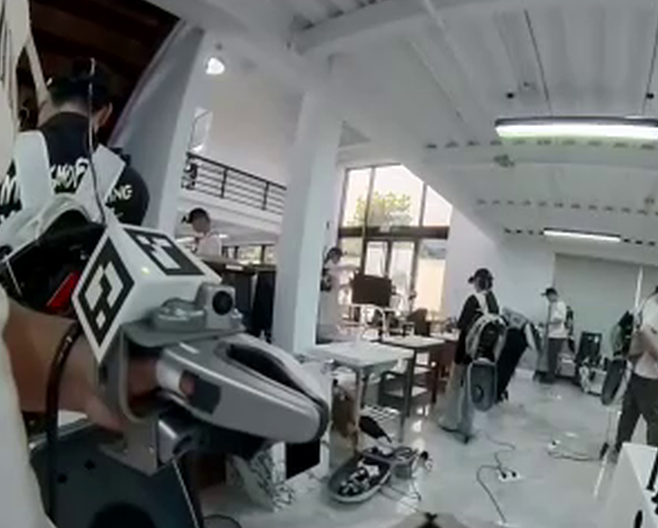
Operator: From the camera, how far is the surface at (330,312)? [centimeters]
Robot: about 358.1 cm
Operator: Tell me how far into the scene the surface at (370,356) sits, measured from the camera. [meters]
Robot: about 2.340 m
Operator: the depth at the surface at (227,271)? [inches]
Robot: about 90.3 in
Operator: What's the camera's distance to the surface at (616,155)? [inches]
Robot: about 93.5 in
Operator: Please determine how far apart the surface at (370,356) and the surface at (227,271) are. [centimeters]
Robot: about 112.5 cm
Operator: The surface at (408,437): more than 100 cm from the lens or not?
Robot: yes
